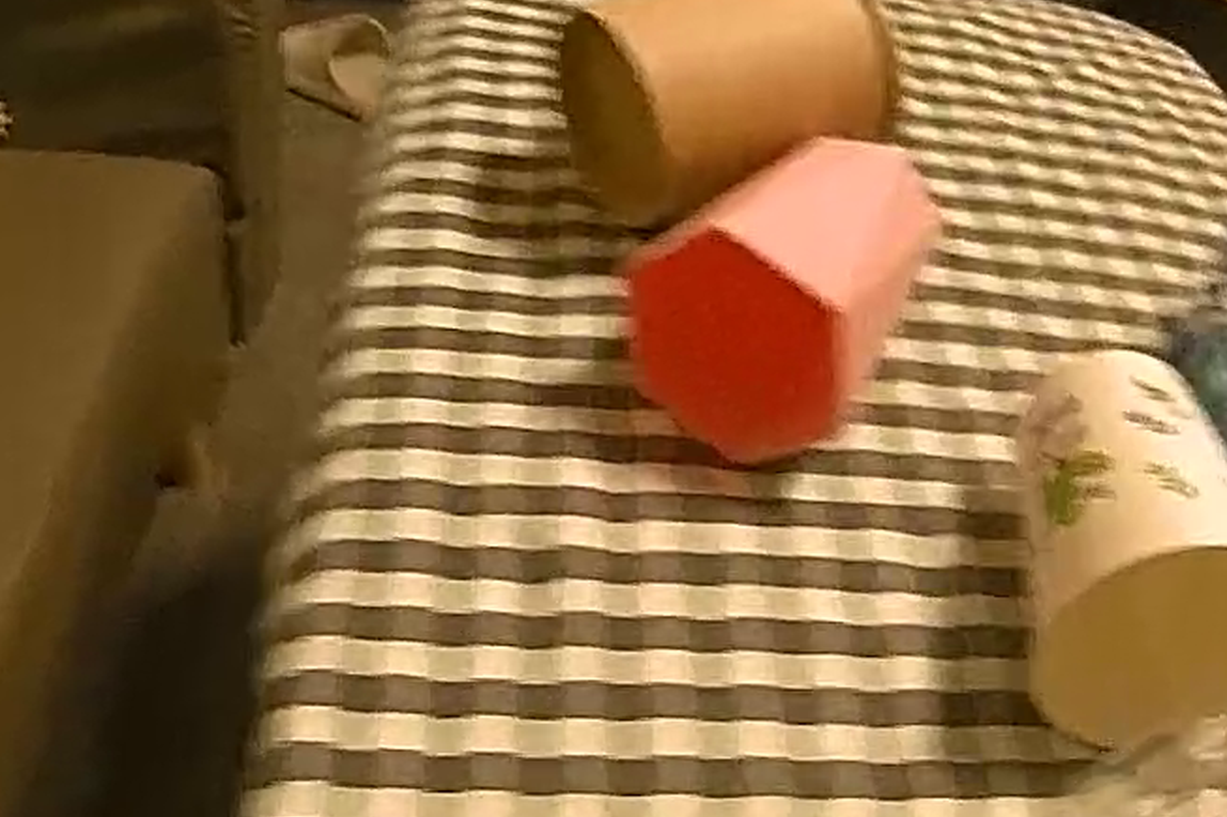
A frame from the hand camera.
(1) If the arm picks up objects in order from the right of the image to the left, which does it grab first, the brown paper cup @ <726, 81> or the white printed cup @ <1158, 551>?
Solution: the white printed cup
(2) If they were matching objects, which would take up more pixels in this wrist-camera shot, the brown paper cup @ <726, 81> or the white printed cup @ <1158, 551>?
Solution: the white printed cup
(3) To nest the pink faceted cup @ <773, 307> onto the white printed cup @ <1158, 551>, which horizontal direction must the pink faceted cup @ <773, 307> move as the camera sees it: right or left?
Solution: right
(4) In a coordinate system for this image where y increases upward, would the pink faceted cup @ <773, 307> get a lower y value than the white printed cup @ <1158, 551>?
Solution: no
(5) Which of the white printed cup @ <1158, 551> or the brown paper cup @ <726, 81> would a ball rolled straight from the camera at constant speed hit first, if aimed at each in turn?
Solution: the white printed cup
